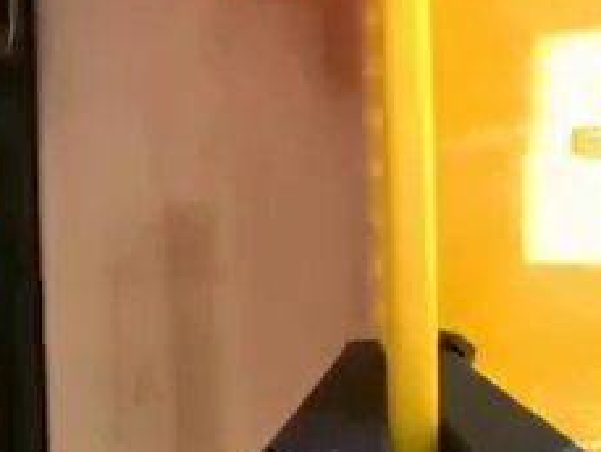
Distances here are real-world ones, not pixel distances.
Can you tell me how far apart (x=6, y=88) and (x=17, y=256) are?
1.73 inches

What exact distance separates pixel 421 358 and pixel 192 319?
12.9 cm

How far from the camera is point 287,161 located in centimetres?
20.2

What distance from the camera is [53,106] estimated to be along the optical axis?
22.4 centimetres

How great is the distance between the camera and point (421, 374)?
0.082 meters

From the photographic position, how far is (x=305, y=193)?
0.654 ft

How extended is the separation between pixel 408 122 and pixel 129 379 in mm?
144

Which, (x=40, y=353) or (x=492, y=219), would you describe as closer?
(x=492, y=219)

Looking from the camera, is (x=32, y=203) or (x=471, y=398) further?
(x=32, y=203)

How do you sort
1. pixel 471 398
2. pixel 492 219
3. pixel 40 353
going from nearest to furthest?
pixel 471 398 → pixel 492 219 → pixel 40 353

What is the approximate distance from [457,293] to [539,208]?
0.026 meters

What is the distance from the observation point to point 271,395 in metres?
0.197

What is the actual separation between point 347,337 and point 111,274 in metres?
0.063

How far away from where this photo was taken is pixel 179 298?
0.680ft

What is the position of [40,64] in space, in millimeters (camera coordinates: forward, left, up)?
(227, 68, 43)

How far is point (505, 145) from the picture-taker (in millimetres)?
188

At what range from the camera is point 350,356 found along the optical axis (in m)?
0.101

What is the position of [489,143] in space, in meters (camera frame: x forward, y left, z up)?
(0.188, -0.042, 0.018)

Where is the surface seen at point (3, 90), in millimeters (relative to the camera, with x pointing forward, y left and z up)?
(224, 77, 35)

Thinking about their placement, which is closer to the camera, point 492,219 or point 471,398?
point 471,398

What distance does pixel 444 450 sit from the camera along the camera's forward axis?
8.0 cm

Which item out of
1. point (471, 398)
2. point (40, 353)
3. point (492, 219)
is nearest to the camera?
point (471, 398)
